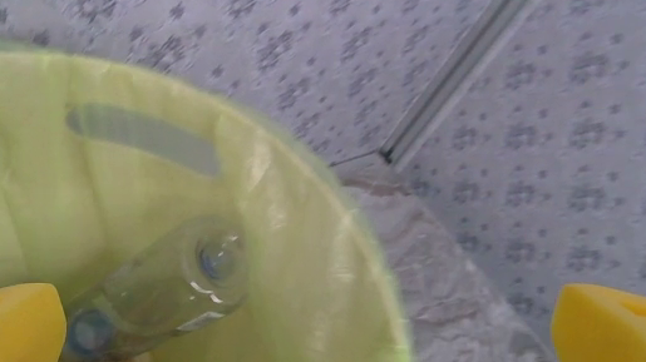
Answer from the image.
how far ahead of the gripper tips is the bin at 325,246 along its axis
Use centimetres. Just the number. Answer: 13.2
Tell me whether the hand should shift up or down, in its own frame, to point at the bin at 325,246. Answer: down
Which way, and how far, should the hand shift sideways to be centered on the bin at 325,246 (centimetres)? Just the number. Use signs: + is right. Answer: +1.0
